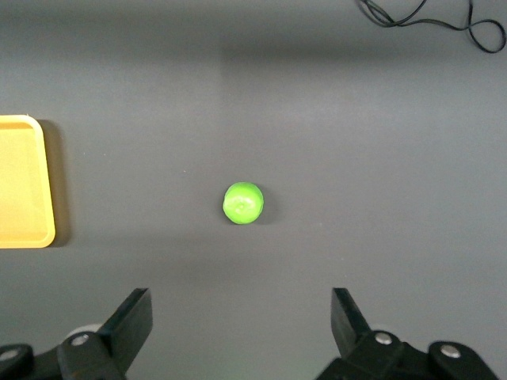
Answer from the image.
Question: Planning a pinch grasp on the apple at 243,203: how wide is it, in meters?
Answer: 0.075 meters

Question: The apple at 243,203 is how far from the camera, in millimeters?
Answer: 548 millimeters

